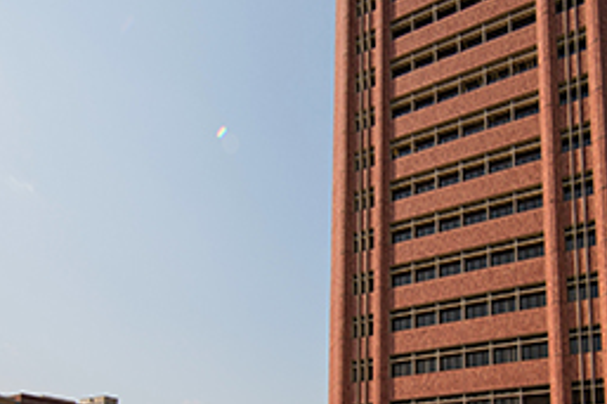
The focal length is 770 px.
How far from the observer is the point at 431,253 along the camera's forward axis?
5497 cm

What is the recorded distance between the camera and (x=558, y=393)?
4539 cm

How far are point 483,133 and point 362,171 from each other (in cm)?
1076

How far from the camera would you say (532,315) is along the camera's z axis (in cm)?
4851

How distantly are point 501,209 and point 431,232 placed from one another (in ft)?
19.1

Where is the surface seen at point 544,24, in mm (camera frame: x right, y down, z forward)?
(16792, -12310, 52245)

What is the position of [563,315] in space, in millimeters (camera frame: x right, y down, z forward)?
(16358, 7090, 46753)

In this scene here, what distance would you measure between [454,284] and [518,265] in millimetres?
4898

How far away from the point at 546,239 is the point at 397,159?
14.6 meters

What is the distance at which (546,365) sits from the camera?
46934mm

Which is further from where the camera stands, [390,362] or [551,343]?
[390,362]

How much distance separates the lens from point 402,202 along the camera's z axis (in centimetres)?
5789

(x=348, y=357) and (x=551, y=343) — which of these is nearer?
(x=551, y=343)

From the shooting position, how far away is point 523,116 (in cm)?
5302

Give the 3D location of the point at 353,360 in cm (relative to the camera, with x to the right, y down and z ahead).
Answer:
(384, 1169, 5697)

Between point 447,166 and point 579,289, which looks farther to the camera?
point 447,166

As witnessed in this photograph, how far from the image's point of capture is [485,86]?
55.5 m

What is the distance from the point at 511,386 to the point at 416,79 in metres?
24.7

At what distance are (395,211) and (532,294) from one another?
1311 cm

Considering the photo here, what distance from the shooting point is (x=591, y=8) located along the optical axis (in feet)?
166

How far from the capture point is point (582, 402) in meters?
44.9
